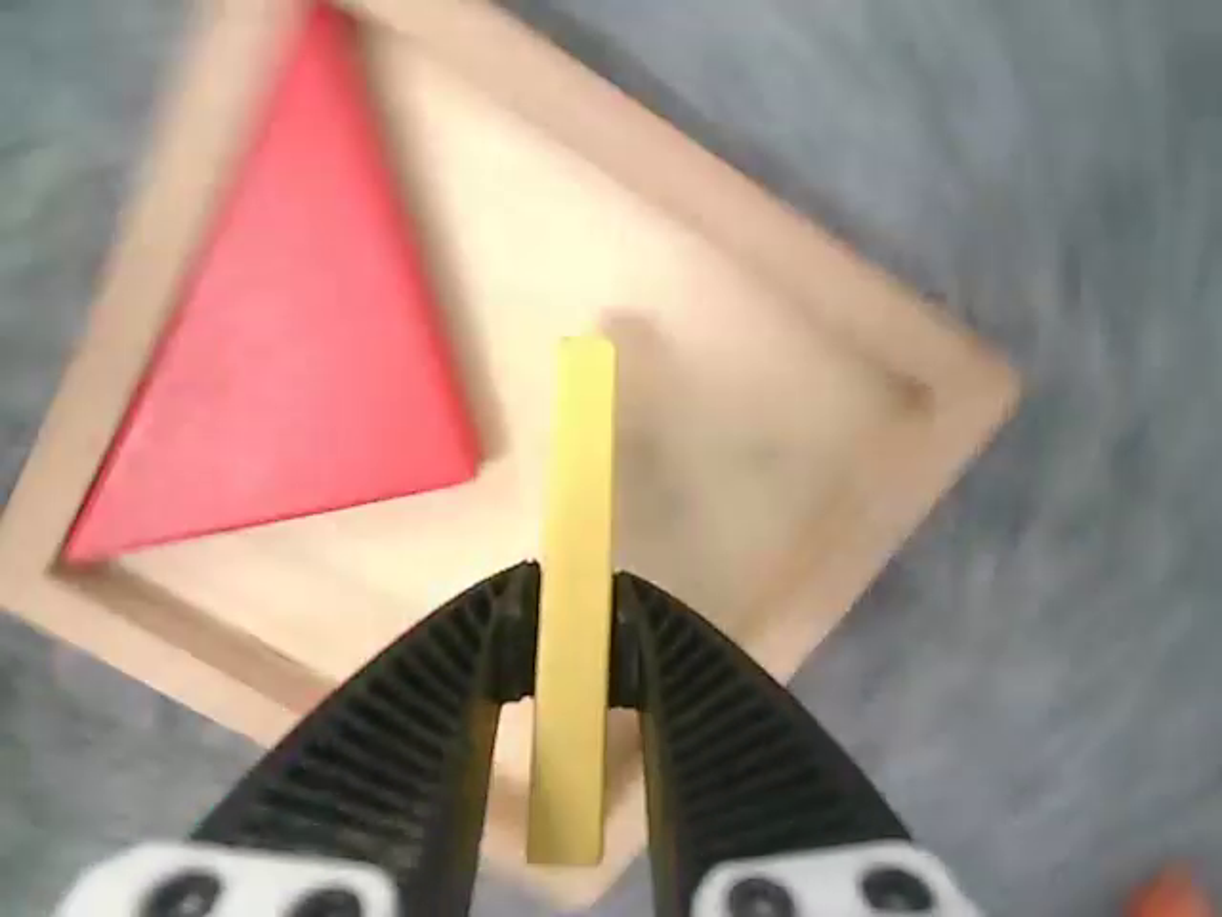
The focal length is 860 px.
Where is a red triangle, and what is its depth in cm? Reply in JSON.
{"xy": [298, 392], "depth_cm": 13.1}
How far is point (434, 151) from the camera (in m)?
0.128
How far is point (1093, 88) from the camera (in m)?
0.127
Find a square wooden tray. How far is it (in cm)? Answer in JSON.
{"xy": [804, 405], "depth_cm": 14.1}
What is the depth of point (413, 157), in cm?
12.8
